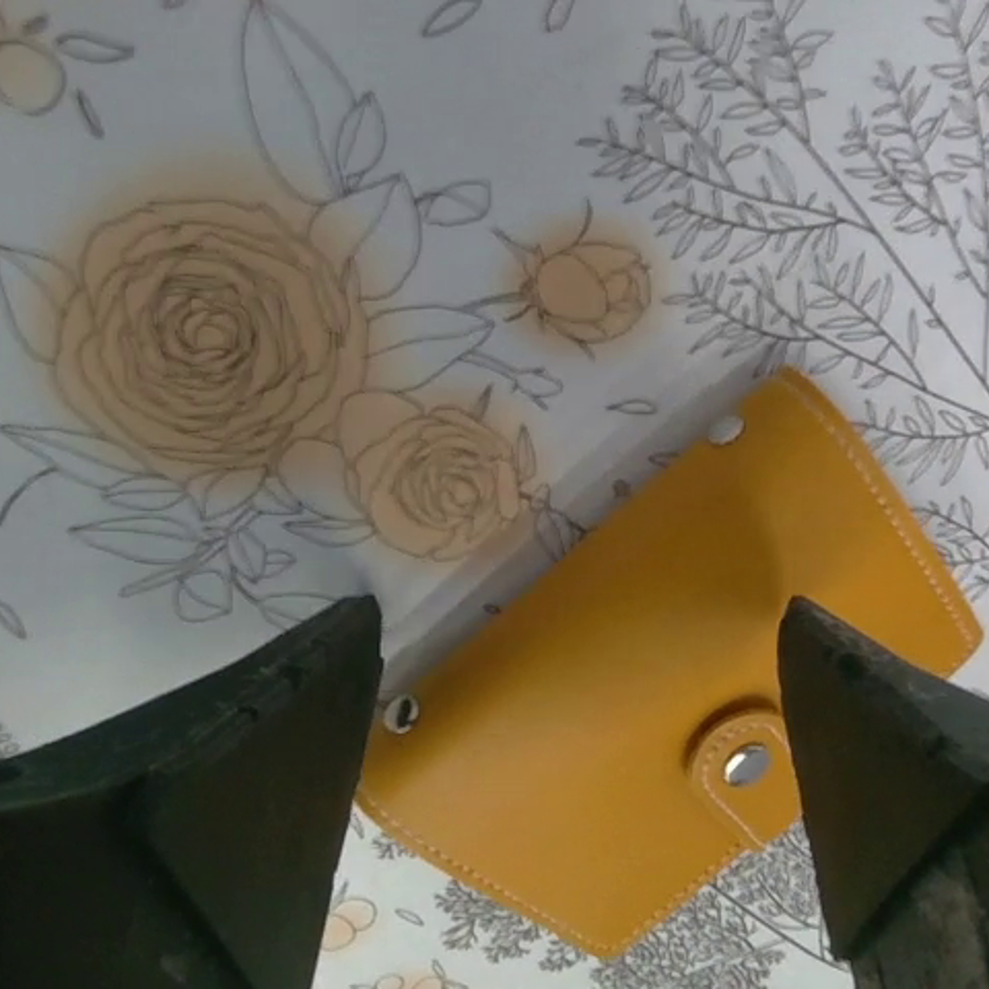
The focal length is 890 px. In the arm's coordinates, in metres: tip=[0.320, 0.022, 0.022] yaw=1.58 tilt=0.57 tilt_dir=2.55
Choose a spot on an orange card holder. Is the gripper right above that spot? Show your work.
Orange card holder: pixel (582, 781)
Where the gripper would land: (570, 615)
Error right in the picture ~ 0.001 m
Error up in the picture ~ -0.032 m
Picture right, in the arm's axes = (cos(yaw), sin(yaw)) = (cos(1.58), sin(1.58)) = (-0.009, 1.000)
Picture up, in the arm's axes = (-sin(yaw), cos(yaw)) = (-1.000, -0.009)
Move = error right * picture right + error up * picture up = 0.001 * (-0.009, 1.000) + (-0.032) * (-1.000, -0.009) = (0.032, 0.001) m
Target = tip + move = (0.320, 0.022) + (0.032, 0.001) = (0.352, 0.023) m
Distance to move = sqrt(0.032**2 + 0.001**2) = 0.032 m
Lined up (within 0.02 m)? 0.032 >= 0.02, so no
